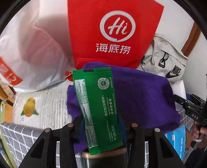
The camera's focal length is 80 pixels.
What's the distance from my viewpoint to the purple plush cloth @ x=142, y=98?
about 8.9 inches
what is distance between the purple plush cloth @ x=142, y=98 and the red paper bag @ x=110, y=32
about 8.2 inches
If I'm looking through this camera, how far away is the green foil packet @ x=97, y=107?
about 3.8 inches
